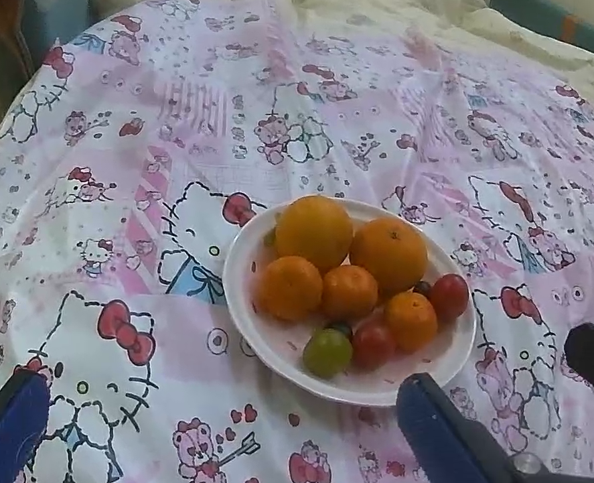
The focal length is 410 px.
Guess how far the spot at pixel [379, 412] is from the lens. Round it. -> Approximately 25 cm.
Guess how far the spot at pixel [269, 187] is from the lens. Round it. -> Approximately 39 cm.
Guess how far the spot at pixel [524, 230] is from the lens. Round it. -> Approximately 40 cm.
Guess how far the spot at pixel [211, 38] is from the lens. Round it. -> Approximately 59 cm.
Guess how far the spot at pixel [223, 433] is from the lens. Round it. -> Approximately 22 cm.
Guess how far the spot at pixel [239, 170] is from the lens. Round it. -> Approximately 40 cm.
